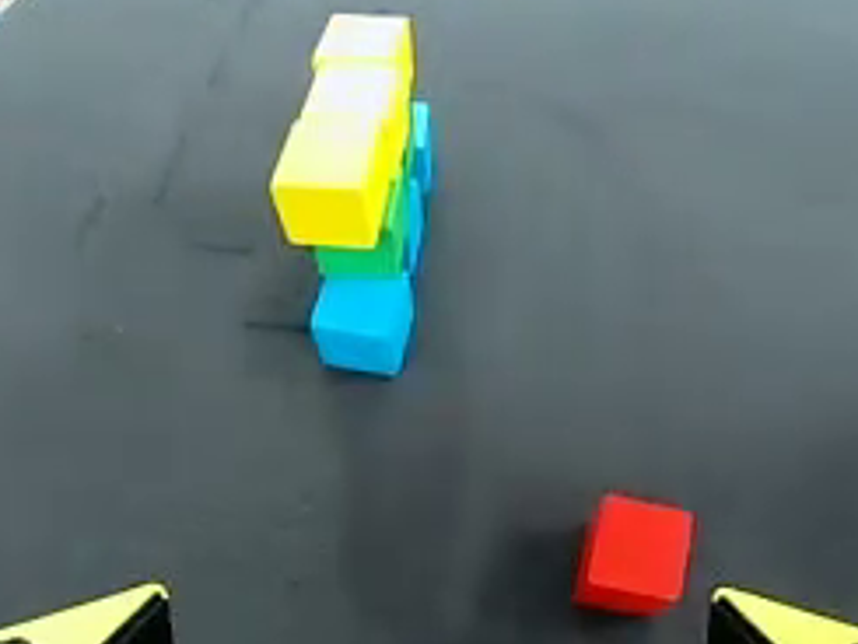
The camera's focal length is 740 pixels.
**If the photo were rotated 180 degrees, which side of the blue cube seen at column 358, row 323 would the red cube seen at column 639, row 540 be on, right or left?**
Left.

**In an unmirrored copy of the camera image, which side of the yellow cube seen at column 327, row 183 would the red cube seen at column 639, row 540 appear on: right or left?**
Right.

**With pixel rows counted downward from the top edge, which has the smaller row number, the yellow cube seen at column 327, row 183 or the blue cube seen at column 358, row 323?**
The yellow cube.

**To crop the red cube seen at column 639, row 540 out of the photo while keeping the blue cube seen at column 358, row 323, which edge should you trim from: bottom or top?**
Bottom.

